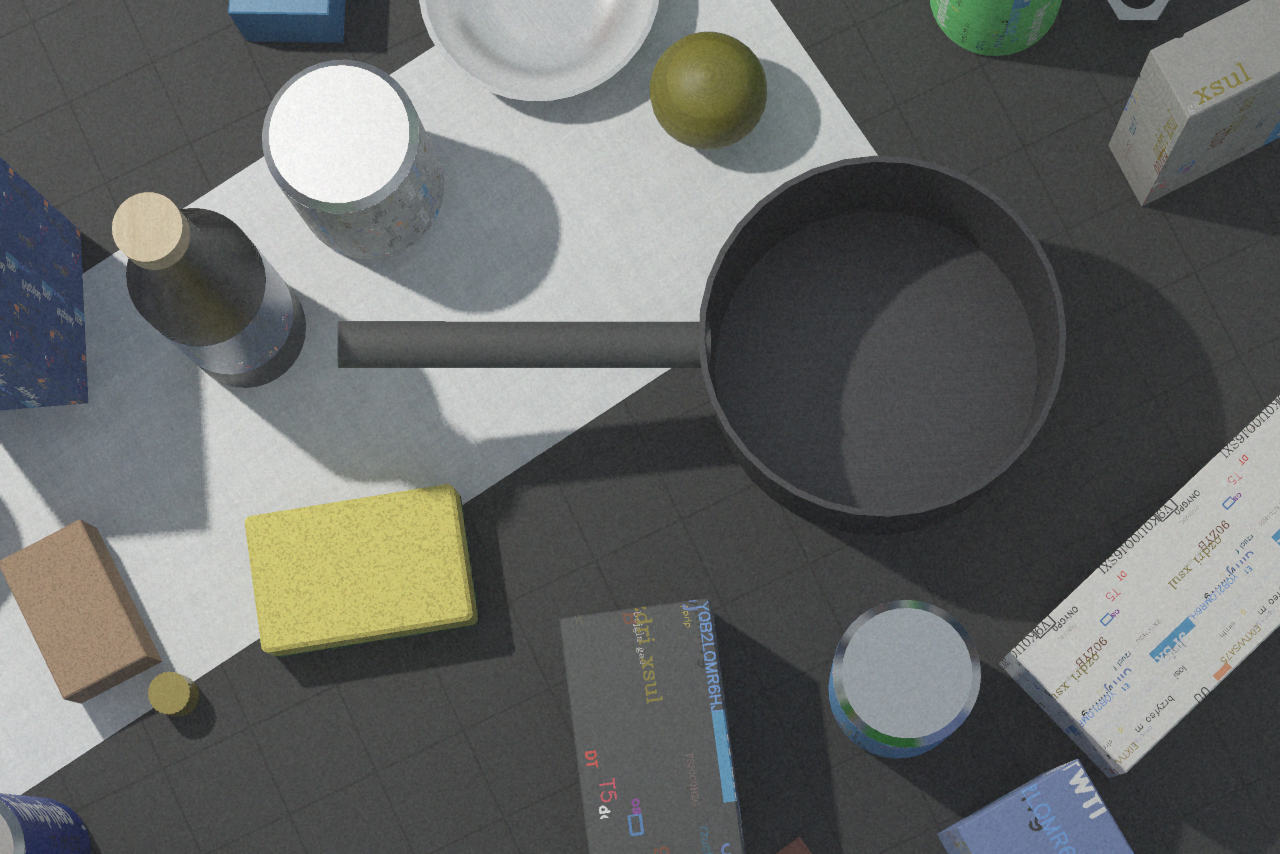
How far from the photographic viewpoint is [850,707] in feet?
4.238

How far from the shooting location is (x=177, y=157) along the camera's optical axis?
1.472 meters

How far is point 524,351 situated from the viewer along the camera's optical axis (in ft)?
4.385

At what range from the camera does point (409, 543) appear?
140.0 centimetres

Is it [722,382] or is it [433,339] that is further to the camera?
[722,382]

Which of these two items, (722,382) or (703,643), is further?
(722,382)

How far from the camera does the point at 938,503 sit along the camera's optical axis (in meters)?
1.330

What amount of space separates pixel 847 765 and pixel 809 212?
0.270m

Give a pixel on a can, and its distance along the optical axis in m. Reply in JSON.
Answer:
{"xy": [903, 678], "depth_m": 1.292}

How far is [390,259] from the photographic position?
145.8 centimetres

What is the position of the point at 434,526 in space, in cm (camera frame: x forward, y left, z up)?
(140.1, 9.9, -4.8)

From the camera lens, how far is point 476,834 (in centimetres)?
141.2

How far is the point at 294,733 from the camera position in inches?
56.05

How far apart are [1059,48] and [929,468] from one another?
0.735ft

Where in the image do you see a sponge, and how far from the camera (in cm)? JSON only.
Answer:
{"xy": [361, 571], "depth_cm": 139.9}

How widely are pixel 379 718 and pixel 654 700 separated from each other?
0.157 meters

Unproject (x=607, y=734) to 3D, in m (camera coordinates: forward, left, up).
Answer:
(1.341, 0.015, -0.142)

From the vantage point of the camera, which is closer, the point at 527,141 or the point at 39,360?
the point at 39,360

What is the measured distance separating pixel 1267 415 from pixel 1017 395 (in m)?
0.132
